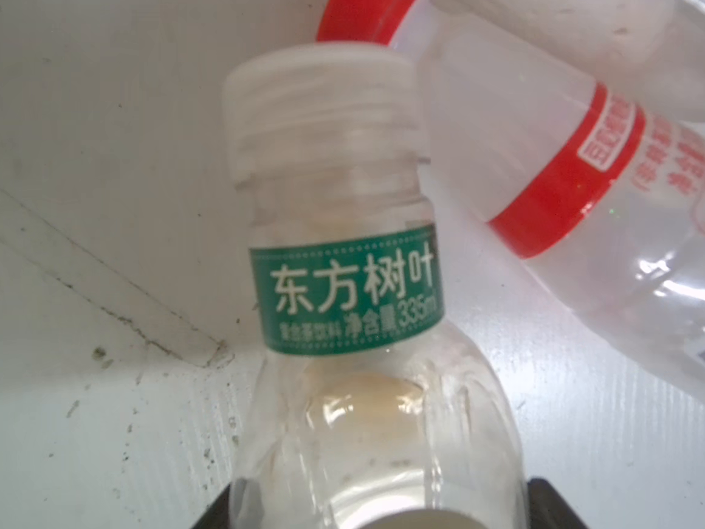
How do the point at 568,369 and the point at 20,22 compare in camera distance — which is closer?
the point at 20,22

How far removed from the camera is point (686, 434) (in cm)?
15.1

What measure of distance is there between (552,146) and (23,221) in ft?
0.469

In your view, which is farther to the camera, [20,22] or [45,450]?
[45,450]

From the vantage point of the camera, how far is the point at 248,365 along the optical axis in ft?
0.452

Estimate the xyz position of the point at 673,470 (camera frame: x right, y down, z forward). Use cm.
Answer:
(13.2, 7.9, 15.4)

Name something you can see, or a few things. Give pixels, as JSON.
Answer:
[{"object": "clear bottle", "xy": [345, 285]}]

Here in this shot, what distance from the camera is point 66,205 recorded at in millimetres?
125

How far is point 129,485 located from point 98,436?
0.019 meters

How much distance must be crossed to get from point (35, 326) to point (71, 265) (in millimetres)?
21

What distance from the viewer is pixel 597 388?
0.145 metres

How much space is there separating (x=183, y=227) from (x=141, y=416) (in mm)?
60

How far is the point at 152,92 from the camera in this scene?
0.393 feet

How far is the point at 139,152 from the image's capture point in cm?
12.3

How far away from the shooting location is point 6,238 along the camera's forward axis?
0.414ft

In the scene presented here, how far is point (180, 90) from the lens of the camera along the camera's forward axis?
120mm

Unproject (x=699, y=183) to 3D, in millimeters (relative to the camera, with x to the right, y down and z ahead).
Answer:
(75, -16, 81)
